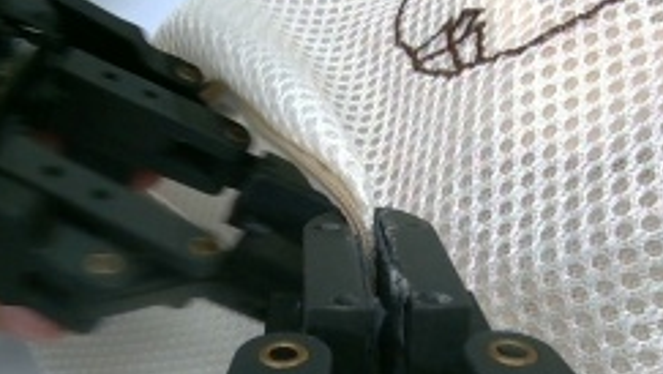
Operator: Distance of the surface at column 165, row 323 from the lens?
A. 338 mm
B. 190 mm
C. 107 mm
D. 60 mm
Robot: B.
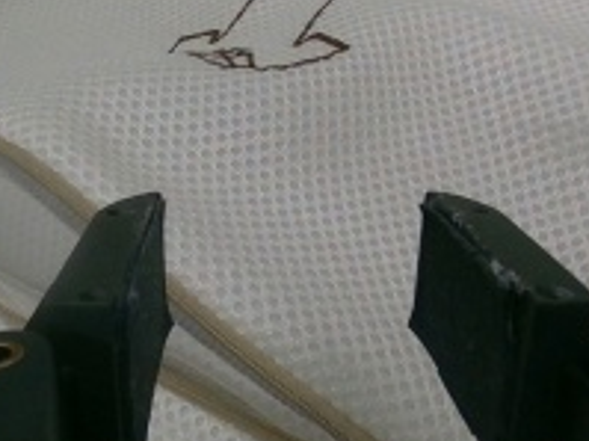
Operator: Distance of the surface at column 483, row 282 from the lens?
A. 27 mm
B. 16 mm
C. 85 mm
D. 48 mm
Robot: C.
